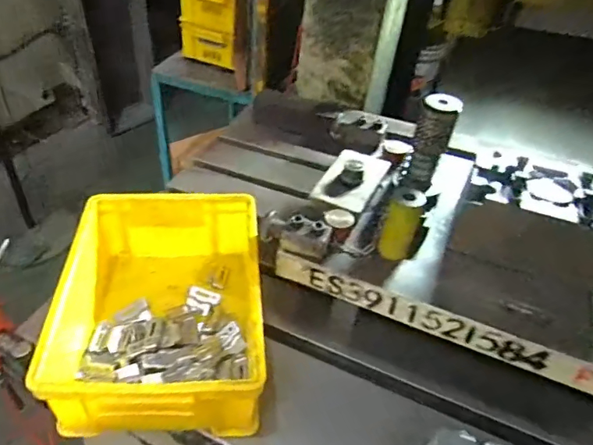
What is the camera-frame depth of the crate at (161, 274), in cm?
67.0
